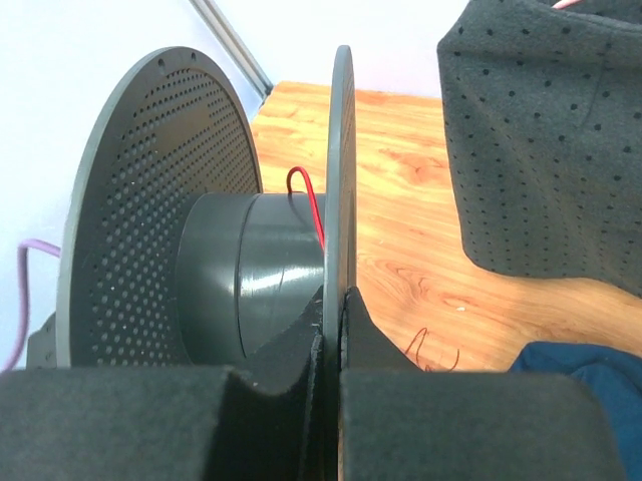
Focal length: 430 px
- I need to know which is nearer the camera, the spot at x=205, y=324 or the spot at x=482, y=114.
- The spot at x=205, y=324
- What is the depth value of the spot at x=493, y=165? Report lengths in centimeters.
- Around 37.1 centimeters
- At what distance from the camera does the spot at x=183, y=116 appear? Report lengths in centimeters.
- Around 16.5 centimeters
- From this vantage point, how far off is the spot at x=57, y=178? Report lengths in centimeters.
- Around 75.7 centimeters
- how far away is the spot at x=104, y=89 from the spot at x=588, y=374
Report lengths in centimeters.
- Around 83.8 centimeters
